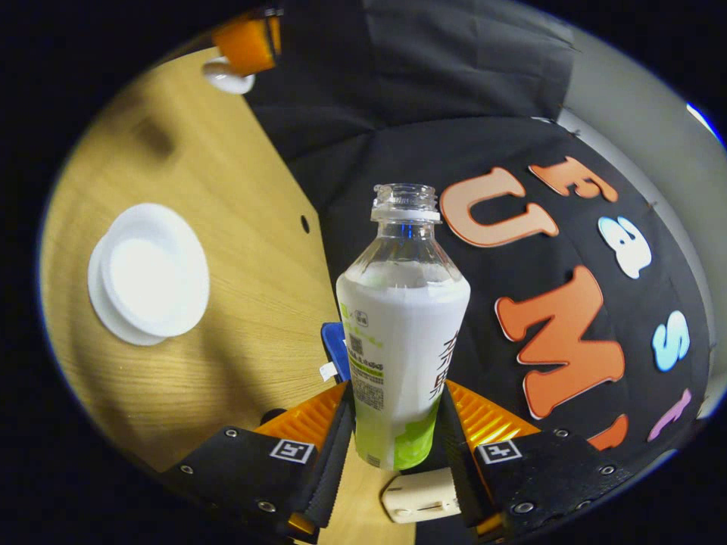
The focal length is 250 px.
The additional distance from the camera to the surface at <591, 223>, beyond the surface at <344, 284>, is 14.9 in.
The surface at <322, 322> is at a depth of 19.4 in.
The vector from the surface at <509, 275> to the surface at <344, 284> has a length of 20.7 in.
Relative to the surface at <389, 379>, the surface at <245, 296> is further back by 7.8 in.
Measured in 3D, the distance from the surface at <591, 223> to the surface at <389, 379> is 31.2 in.
